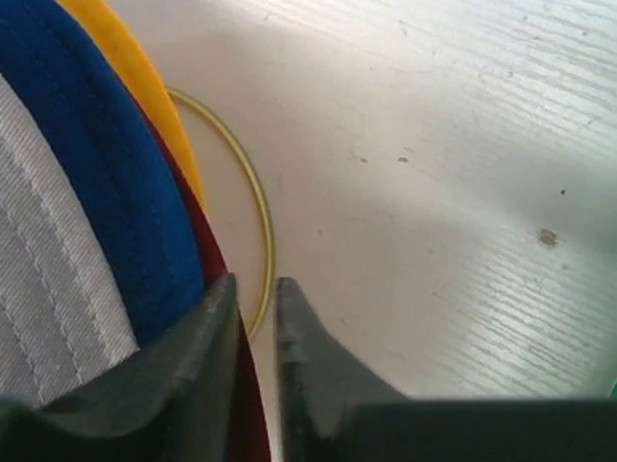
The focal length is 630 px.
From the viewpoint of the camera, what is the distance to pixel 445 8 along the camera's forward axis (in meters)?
0.210

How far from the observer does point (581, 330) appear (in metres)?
0.210

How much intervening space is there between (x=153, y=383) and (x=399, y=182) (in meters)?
0.160

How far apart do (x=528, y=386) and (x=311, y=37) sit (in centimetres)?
14.9

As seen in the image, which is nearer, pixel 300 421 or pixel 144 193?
pixel 300 421

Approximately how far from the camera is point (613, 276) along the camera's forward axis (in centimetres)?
20.2

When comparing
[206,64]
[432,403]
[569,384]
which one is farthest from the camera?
[206,64]

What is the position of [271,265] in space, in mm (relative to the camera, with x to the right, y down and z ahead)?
(-16, 14, 263)

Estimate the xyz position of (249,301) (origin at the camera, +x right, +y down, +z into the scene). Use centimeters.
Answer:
(-2.6, 3.1, 27.3)

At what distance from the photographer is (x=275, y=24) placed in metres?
0.240

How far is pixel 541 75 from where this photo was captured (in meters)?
0.200

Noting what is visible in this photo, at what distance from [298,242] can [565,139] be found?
0.107m

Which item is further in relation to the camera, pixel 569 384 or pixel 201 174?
pixel 201 174

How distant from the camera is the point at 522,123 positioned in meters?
0.206

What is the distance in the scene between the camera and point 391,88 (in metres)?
0.224

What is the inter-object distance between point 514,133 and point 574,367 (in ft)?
0.266

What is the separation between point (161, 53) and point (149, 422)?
0.761ft

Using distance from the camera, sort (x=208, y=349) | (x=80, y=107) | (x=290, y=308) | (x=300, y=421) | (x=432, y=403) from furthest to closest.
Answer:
(x=80, y=107), (x=290, y=308), (x=208, y=349), (x=300, y=421), (x=432, y=403)

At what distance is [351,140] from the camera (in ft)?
0.770

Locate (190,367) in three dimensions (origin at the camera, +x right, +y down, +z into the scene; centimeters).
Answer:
(-1.7, 2.0, 9.0)

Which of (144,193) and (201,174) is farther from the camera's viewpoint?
(201,174)

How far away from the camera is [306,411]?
7.2 cm

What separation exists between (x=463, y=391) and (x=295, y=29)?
14.9cm
